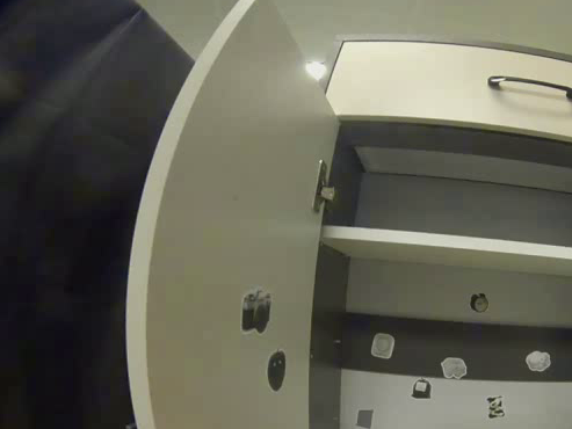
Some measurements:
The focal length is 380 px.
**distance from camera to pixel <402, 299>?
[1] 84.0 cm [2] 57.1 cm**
2

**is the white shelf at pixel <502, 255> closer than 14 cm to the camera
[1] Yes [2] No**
2

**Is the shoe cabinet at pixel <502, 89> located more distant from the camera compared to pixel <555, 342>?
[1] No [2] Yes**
1

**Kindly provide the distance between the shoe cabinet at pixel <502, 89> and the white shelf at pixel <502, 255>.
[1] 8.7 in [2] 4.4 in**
1

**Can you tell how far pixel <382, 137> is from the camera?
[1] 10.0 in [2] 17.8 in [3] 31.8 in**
2

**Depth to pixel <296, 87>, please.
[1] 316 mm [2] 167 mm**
1

